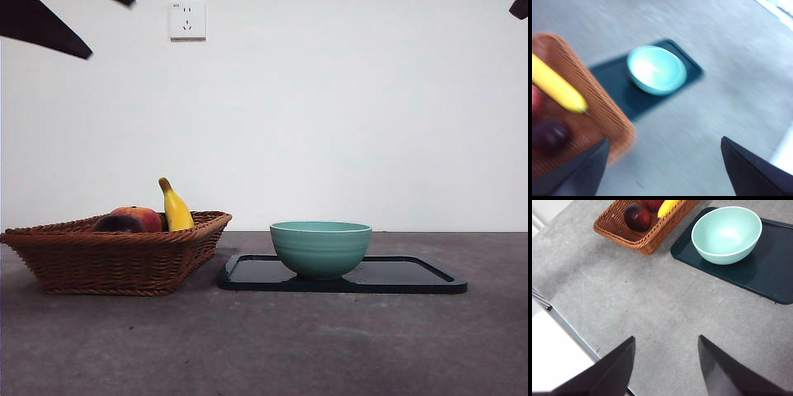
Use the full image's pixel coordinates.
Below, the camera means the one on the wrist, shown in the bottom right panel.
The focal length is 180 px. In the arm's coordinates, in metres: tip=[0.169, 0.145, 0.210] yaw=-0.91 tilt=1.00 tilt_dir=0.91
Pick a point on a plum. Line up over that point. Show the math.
Plum: pixel (637, 217)
Where the gripper would land: (709, 384)
Offset right in the image ≈ -0.115 m
Offset up in the image ≈ 0.353 m
Image right, in the arm's axes = (cos(yaw), sin(yaw)) = (cos(-0.91), sin(-0.91)) = (0.614, -0.790)
Image up, in the arm's axes = (-sin(yaw), cos(yaw)) = (0.790, 0.614)
Move = offset right · image right + offset up · image up = -0.115 · (0.614, -0.790) + 0.353 · (0.790, 0.614) = (0.208, 0.308) m
Target = tip + move = (0.169, 0.145) + (0.208, 0.308) = (0.377, 0.453) m
Length of the move = √(0.208² + 0.308²) = 0.372 m
Already lined up (within 0.02 m)? 0.372 ≥ 0.02, so no
